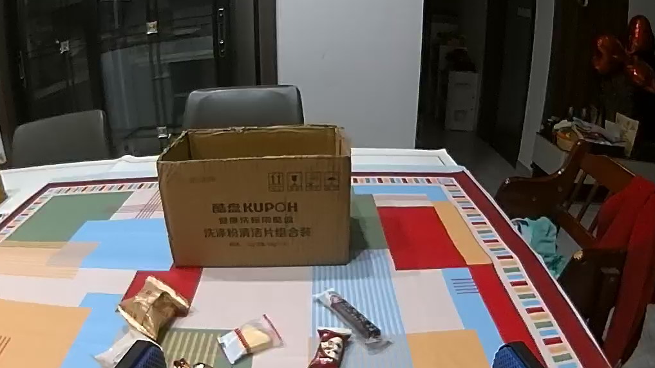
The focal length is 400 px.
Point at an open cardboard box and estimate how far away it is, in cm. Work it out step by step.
Location: (259, 193)
Endpoints: (160, 197), (350, 194)
Apparent size = √((350 − 160)² + (197 − 194)²) = 190 px
True size ≈ 23.1 cm
Distance = focal length × true size / apparent size = 400 × 23.1 / 190 = 48.6 cm
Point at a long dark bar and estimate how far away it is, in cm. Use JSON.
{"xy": [350, 319], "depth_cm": 41.0}
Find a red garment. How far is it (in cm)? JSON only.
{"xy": [627, 246], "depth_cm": 60.5}
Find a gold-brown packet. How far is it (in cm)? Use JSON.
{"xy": [152, 307], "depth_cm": 39.0}
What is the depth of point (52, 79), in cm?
160.5
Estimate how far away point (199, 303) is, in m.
0.449
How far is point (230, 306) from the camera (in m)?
0.447
